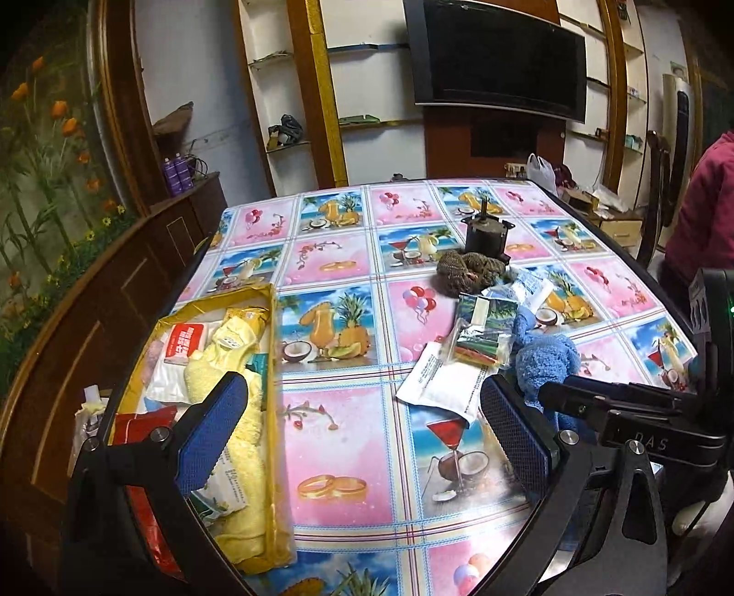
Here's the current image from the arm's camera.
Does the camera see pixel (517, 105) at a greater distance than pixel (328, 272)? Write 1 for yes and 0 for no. 1
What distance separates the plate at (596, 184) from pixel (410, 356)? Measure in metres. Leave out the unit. No plate in view.
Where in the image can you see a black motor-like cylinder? (486, 229)
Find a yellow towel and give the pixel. (249, 466)
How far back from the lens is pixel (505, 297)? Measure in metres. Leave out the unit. 0.287
